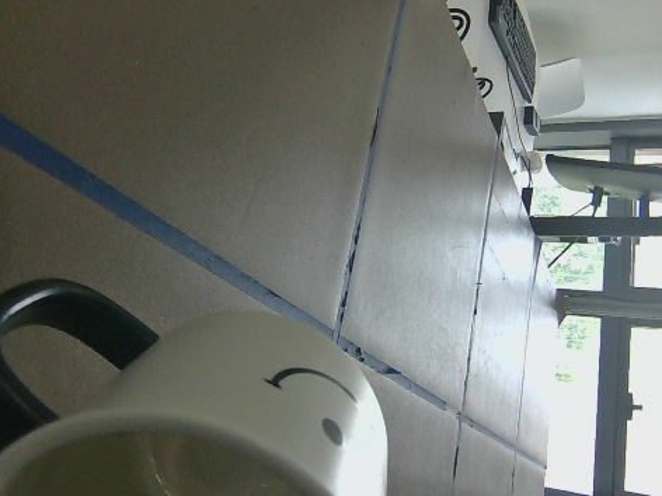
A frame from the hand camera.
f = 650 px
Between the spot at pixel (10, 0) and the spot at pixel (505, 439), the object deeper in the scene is the spot at pixel (505, 439).
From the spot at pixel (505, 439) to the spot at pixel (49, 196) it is 95.2 cm.
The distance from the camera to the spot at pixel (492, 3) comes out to 127.7 cm.
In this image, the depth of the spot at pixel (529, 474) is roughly 127.4 cm.
